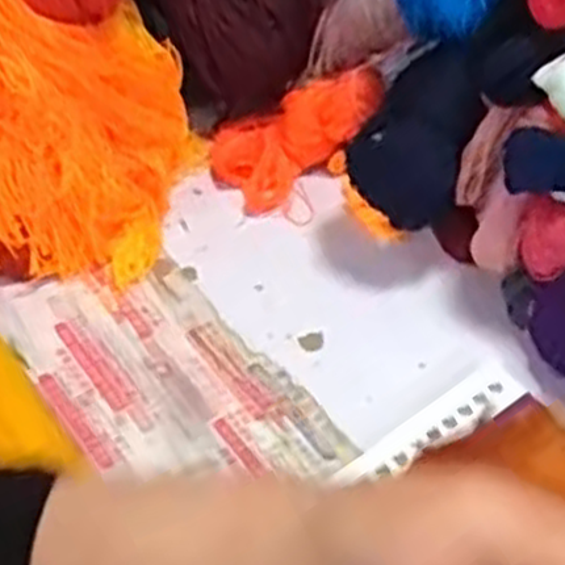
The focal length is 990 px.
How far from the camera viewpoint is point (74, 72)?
63.5 cm

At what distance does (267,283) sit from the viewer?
67.5 centimetres

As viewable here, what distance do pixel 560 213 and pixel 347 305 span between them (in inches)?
6.26

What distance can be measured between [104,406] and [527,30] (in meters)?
0.342

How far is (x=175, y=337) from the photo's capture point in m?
0.645

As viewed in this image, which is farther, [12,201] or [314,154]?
[314,154]

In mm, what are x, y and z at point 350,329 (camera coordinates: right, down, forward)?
(45, 31, 650)

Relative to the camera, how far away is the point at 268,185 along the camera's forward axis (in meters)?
0.725

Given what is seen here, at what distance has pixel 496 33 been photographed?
23.14 inches

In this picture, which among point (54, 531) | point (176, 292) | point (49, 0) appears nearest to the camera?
point (54, 531)

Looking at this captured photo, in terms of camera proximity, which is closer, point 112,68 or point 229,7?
point 112,68

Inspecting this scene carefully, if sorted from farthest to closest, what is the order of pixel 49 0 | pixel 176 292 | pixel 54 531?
pixel 176 292 → pixel 49 0 → pixel 54 531

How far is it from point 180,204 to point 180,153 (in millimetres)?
56

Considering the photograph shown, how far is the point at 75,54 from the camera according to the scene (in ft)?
2.069

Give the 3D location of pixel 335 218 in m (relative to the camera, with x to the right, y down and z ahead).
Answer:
(0.039, -0.046, 0.714)

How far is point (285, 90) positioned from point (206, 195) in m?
0.104

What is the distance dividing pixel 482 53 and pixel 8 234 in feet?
1.053

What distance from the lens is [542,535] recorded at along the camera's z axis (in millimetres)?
244

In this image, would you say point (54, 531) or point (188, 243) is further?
point (188, 243)

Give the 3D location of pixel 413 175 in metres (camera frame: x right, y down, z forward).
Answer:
(0.082, -0.067, 0.615)

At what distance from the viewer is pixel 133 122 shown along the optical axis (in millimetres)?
674

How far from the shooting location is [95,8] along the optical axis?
2.074 ft

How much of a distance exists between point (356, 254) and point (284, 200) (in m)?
0.070
